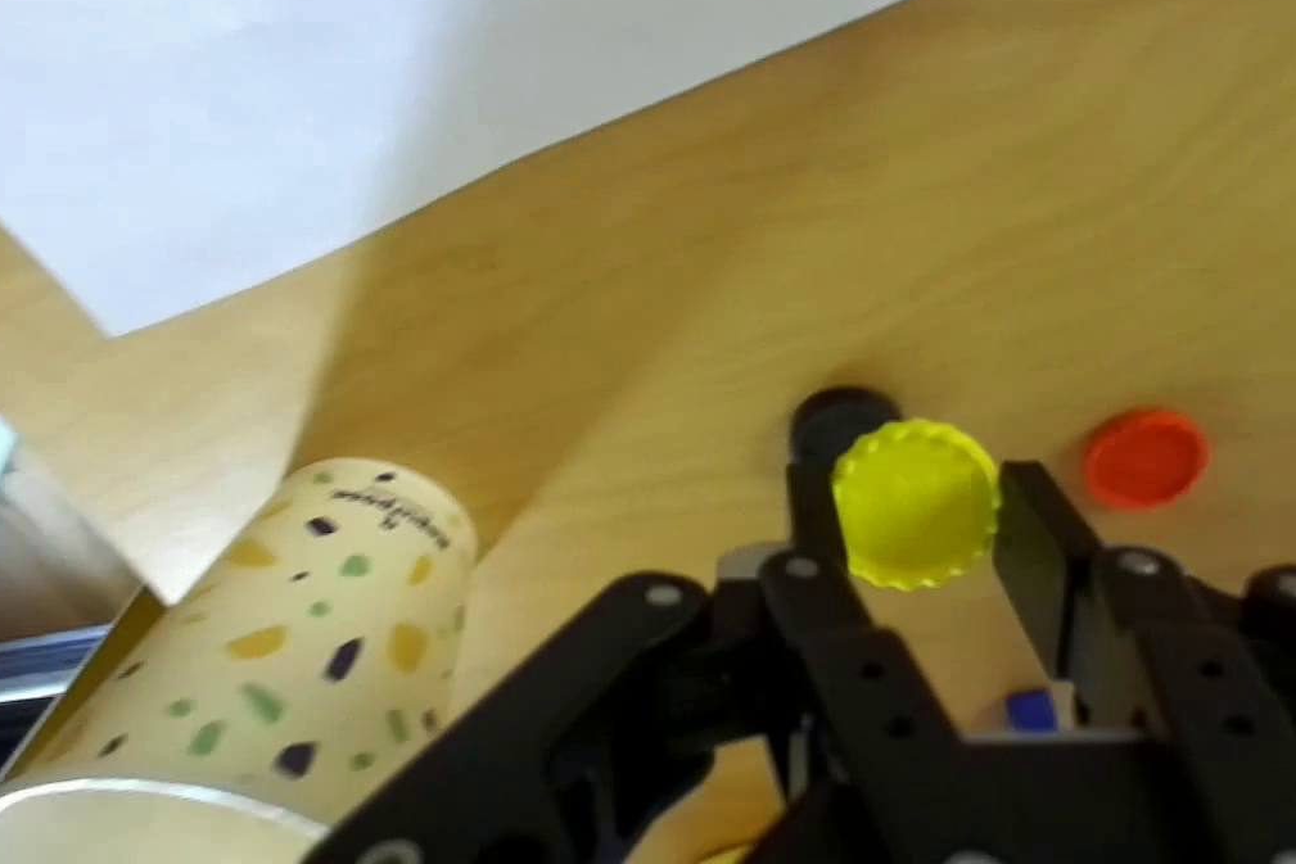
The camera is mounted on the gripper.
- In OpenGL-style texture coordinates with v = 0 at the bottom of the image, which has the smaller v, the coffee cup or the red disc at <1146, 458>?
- the coffee cup
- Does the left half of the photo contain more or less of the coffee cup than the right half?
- more
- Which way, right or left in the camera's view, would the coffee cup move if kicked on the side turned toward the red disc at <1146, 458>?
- left
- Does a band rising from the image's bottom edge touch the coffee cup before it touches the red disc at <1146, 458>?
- yes
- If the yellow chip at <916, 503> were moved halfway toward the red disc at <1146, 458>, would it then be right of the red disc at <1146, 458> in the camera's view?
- no
